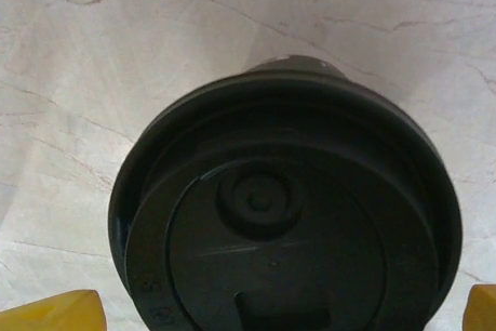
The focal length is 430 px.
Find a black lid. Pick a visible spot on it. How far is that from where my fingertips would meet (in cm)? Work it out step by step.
Where the fingertips would meet: at (282, 312), depth ≈ 9.3 cm
Black lid: at (284, 225), depth ≈ 9.0 cm
Ahead = object depth - fingertip depth = 9.0 - 9.3 = -0.3 cm
Right of the fingertips ≈ 0.0 cm
Down from the fingertips ≈ -1.9 cm
Straight-line distance = sqrt(ahead^2 + right^2 + down^2) = sqrt((-0.3)^2 + 0.0^2 + (-1.9)^2) = 1.9 cm
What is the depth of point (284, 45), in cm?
19.5
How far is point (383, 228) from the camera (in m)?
0.087
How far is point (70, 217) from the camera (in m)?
0.239
